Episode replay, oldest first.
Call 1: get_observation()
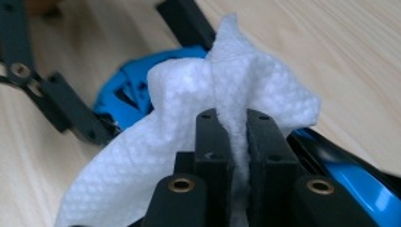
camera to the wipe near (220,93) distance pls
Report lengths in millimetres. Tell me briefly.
95mm.
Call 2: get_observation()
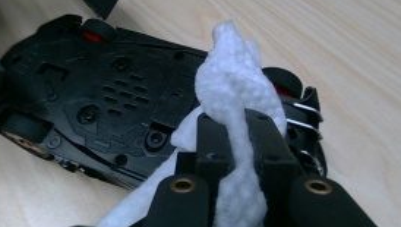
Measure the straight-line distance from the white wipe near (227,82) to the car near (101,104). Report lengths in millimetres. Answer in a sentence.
They're about 64mm apart.
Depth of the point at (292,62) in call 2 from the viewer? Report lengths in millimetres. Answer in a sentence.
It's about 188mm away.
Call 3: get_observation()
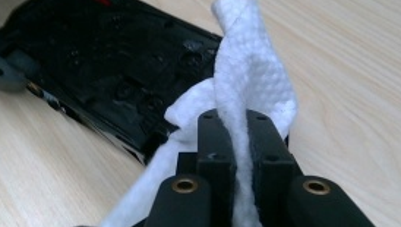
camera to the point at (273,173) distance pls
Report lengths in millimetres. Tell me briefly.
Roughly 72mm from the viewpoint.
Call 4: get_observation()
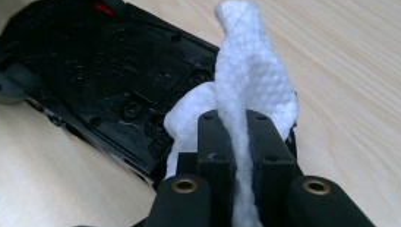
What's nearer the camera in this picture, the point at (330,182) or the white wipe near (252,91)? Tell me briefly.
Looks like the point at (330,182).
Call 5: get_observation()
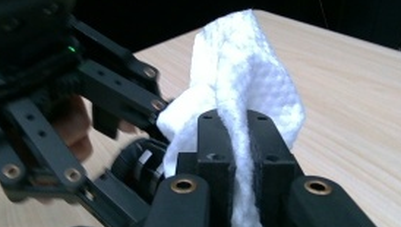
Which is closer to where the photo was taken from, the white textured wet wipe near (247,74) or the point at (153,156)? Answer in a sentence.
The nearer one is the white textured wet wipe near (247,74).
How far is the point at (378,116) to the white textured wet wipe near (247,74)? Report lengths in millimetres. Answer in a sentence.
I get 301mm.
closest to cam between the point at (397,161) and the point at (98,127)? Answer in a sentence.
The point at (98,127) is nearer the lens.
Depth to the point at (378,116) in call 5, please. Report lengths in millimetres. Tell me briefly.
About 347mm from the camera.
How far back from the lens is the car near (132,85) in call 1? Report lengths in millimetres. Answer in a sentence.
I'd estimate 152mm.
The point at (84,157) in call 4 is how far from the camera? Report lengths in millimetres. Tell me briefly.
Around 149mm.
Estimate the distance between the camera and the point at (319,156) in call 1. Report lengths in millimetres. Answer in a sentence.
The depth is 106mm.
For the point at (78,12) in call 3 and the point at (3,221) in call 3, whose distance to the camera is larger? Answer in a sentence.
The point at (78,12) in call 3 is further.
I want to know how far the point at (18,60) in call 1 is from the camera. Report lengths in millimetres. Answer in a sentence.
It's 117mm away.
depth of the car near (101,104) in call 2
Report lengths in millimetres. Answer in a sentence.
The car near (101,104) in call 2 sits about 134mm away.
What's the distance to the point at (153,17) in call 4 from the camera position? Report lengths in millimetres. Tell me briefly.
156mm.
